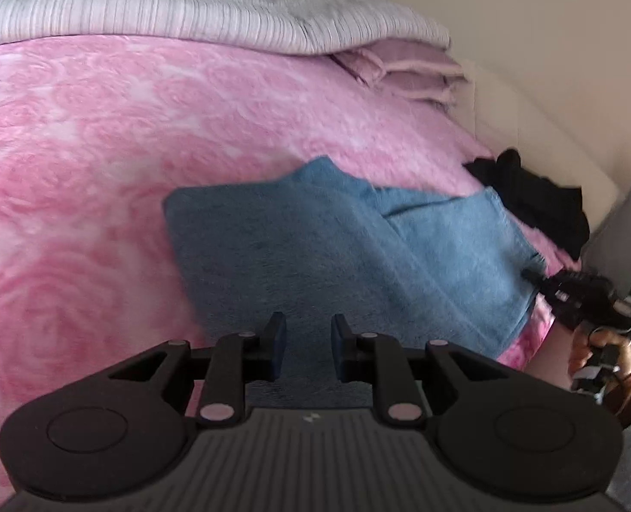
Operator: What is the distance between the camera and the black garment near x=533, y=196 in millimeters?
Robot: Maybe 614 mm.
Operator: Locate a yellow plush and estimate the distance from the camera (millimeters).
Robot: No yellow plush in view, so I can't say.
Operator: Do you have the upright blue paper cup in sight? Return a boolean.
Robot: false
